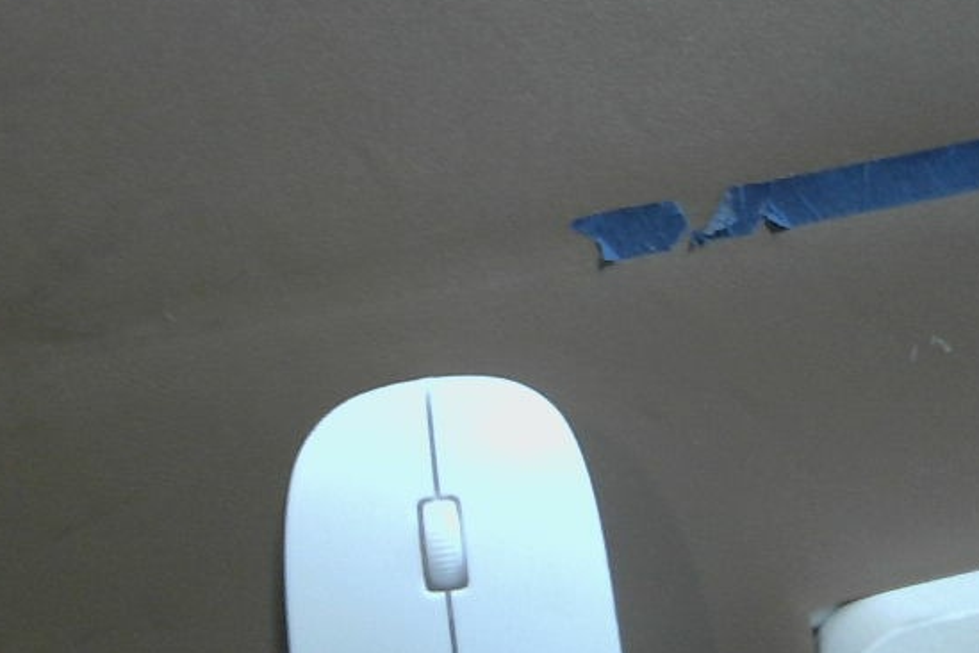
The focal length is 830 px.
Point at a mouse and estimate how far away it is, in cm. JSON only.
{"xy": [448, 557], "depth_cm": 14.2}
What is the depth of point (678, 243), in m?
0.163
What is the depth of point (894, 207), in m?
0.164
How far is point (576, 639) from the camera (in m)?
0.140
